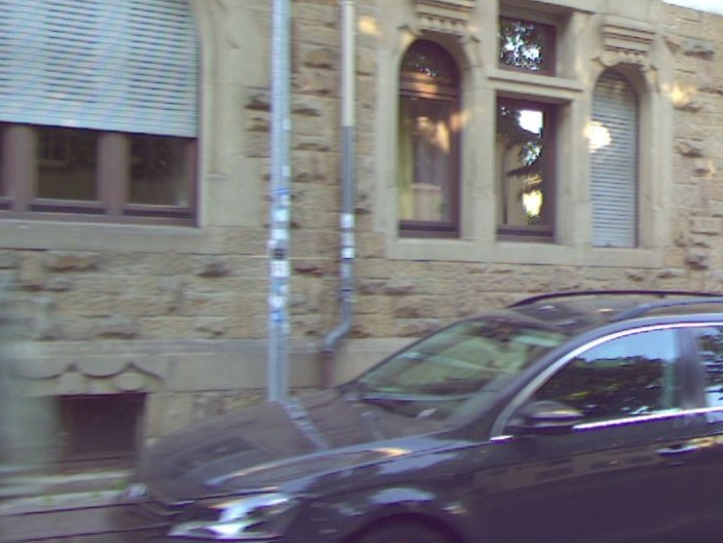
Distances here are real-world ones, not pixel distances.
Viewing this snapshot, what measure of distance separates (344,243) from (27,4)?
270cm

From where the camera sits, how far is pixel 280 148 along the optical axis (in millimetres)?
7828

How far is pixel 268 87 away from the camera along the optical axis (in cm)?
749

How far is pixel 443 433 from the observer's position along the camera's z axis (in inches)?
169

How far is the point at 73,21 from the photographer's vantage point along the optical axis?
24.9ft

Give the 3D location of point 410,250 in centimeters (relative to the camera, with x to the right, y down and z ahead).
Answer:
(41, -17, 825)

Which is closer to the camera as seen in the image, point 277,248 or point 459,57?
point 277,248

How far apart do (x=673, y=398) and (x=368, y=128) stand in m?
4.05

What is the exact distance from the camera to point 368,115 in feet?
26.7

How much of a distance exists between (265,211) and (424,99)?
221 cm

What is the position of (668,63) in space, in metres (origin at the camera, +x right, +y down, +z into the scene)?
(2.89, -1.89, 9.27)

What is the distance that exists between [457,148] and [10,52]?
3.44 m

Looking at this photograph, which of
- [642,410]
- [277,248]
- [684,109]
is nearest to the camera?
[642,410]

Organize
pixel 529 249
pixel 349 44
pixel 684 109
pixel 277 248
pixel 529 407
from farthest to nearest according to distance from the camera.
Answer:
1. pixel 684 109
2. pixel 529 249
3. pixel 349 44
4. pixel 277 248
5. pixel 529 407

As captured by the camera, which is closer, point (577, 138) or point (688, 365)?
point (688, 365)

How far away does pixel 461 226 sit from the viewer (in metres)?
8.55

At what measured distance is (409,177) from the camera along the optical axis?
914cm

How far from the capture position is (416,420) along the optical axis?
4.31 metres

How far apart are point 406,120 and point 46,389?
677 centimetres

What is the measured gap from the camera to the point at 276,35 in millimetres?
7576

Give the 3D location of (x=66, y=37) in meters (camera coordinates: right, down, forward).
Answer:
(-2.01, -1.56, 7.52)

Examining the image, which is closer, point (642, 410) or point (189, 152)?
point (642, 410)

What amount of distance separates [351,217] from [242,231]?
86 centimetres
